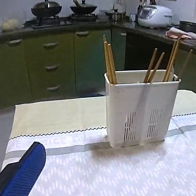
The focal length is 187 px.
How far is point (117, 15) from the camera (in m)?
2.004
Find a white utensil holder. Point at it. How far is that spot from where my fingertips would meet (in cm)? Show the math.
Where the fingertips would meet: at (121, 141), depth ≈ 13.1 cm
White utensil holder: at (142, 108), depth ≈ 36.1 cm
Ahead = object depth − fingertip depth = 36.1 − 13.1 = 23.0 cm
Right of the fingertips ≈ 4.0 cm
Down from the fingertips ≈ -0.3 cm
Total distance = √(ahead² + right² + down²) = √(23.0² + 4.0² + (-0.3)²) = 23.3 cm
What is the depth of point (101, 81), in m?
2.074
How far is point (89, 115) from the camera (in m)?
0.510
